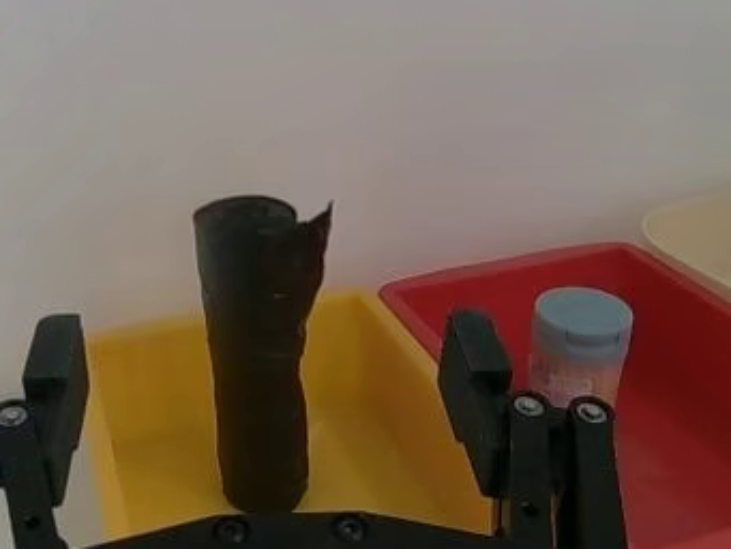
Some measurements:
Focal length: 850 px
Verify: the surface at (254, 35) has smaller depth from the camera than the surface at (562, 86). Yes
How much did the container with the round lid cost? Can't tell from the photo.
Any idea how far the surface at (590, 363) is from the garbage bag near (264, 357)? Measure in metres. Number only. 0.175
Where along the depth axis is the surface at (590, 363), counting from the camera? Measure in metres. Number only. 0.457
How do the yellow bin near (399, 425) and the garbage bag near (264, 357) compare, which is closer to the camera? garbage bag
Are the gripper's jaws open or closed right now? The gripper is open, with its two fingers spread wide apart.
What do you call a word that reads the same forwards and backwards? It is called a palindrome.
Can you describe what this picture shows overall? A black two-fingered gripper faces a yellow bin and a red bin set side by side in front of a plain pale wall. A dark rolled-up item stands upright at the yellow bin, and a container with a grey-blue lid is at the red one. Part of a cream-coloured object shows at the right edge.
